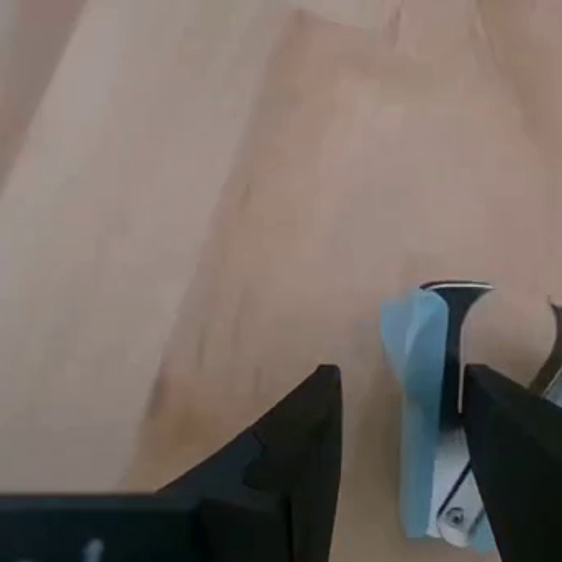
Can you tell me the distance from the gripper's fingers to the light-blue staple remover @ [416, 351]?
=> 1.0 cm.
